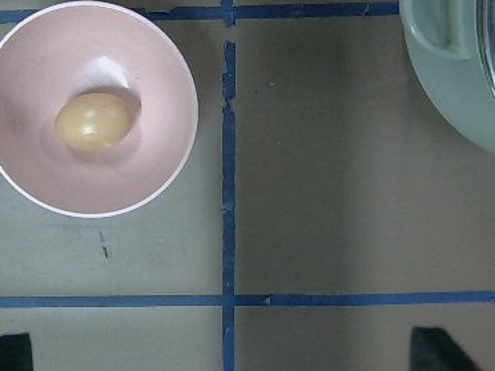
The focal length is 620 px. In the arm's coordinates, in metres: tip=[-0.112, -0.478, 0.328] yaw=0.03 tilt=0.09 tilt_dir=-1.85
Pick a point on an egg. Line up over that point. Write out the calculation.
Egg: pixel (95, 119)
Spot straight below the gripper: (197, 139)
Error right in the picture ≈ -0.074 m
Error up in the picture ≈ 0.007 m
Picture right, in the arm's axes = (cos(yaw), sin(yaw)) = (cos(0.03), sin(0.03)) = (1.000, 0.030)
Picture up, in the arm's axes = (-sin(yaw), cos(yaw)) = (-0.030, 1.000)
Move = error right × picture right + error up × picture up = -0.074 × (1.000, 0.030) + 0.007 × (-0.030, 1.000) = (-0.074, 0.005) m
Target = tip + move = (-0.112, -0.478) + (-0.074, 0.005) = (-0.186, -0.473) m
Distance to move = √((-0.074)² + 0.005²) = 0.074 m
Lined up before moving (within 0.02 m)? 0.074 ≥ 0.02, so no
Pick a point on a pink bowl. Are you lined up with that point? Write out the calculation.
Pink bowl: pixel (77, 48)
Spot straight below the gripper: (197, 139)
Error right in the picture ≈ -0.088 m
Error up in the picture ≈ 0.057 m
Picture right, in the arm's axes = (cos(yaw), sin(yaw)) = (cos(0.03), sin(0.03)) = (1.000, 0.030)
Picture up, in the arm's axes = (-sin(yaw), cos(yaw)) = (-0.030, 1.000)
Move = error right × picture right + error up × picture up = -0.088 × (1.000, 0.030) + 0.057 × (-0.030, 1.000) = (-0.090, 0.054) m
Target = tip + move = (-0.112, -0.478) + (-0.090, 0.054) = (-0.202, -0.424) m
Distance to move = √((-0.090)² + 0.054²) = 0.105 m
Lined up (within 0.02 m)? 0.105 ≥ 0.02, so no
